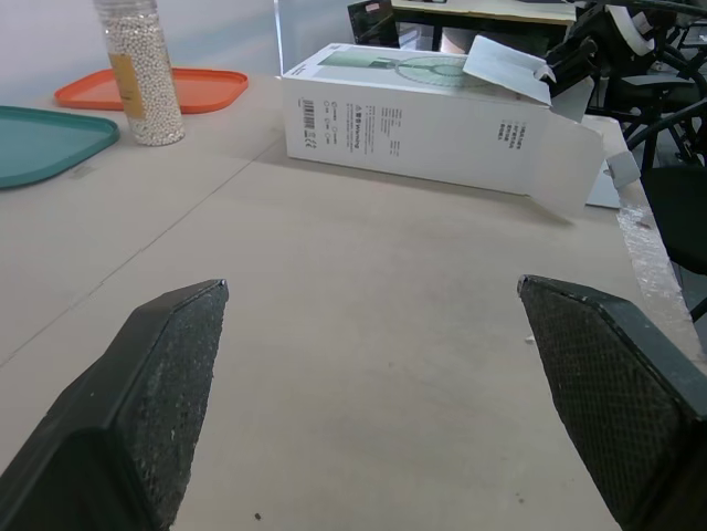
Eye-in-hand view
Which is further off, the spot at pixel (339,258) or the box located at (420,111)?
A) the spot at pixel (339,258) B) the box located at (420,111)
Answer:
B
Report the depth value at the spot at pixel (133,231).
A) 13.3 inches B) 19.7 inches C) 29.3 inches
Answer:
A
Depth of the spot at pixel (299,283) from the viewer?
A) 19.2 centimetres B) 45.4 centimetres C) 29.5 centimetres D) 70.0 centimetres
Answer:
C
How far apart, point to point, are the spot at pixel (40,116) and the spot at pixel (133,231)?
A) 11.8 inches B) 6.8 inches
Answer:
A
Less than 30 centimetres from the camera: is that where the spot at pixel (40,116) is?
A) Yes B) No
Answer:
B
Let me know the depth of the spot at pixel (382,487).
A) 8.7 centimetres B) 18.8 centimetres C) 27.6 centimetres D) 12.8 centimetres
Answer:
B
